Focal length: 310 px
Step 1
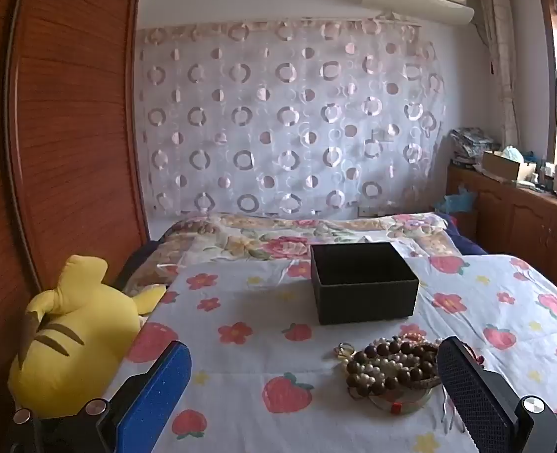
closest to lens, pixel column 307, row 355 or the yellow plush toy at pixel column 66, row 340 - pixel column 307, row 355
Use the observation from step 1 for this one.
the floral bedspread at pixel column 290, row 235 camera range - 139 centimeters
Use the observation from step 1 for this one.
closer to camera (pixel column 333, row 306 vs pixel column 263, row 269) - pixel column 333, row 306
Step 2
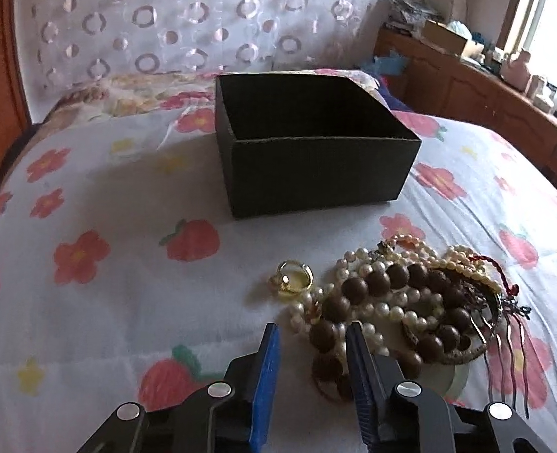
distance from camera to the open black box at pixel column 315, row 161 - 18 centimeters
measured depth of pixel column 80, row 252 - 17 centimeters
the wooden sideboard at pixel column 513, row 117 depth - 104 centimeters
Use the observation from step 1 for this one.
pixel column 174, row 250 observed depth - 119 centimeters
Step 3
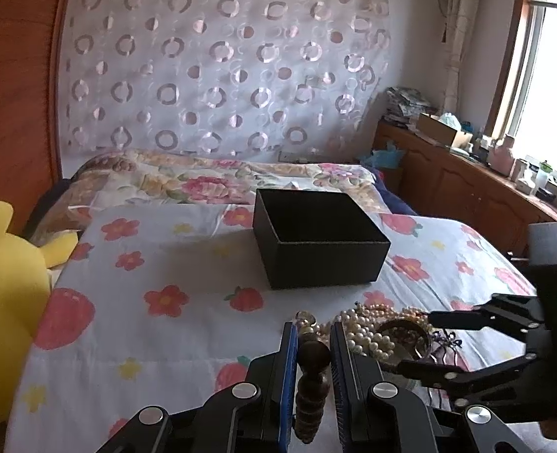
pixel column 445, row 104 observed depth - 188 centimeters
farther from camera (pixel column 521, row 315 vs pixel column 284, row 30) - pixel column 284, row 30
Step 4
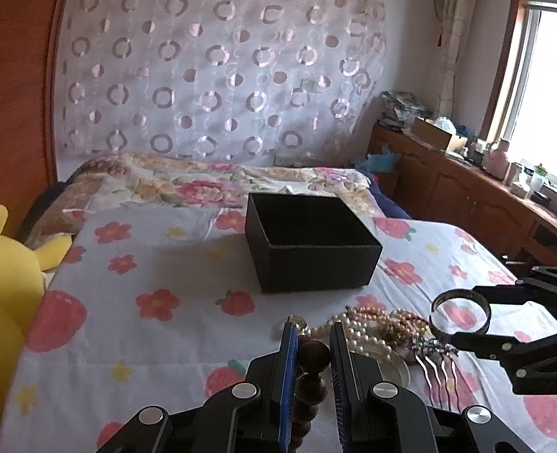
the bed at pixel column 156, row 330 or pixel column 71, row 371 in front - pixel column 71, row 371
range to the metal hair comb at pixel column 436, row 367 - 24 centimeters
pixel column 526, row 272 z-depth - 99 centimeters
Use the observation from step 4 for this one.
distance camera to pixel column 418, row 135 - 184 centimeters
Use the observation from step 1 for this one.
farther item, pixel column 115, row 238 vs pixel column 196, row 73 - pixel column 196, row 73
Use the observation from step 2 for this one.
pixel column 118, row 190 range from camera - 21 centimeters
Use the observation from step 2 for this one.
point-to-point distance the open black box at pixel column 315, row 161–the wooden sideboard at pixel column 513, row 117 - 144 centimeters
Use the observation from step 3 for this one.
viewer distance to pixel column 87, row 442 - 14 centimeters
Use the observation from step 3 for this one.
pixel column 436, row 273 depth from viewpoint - 38 centimeters
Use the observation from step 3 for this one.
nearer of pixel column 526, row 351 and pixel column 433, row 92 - pixel column 526, row 351
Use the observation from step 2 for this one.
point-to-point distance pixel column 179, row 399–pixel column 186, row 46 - 201 centimeters
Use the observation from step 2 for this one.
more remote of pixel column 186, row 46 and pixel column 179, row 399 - pixel column 186, row 46
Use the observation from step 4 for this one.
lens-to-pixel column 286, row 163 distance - 227 centimeters
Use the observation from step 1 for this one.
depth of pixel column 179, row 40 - 186 centimeters
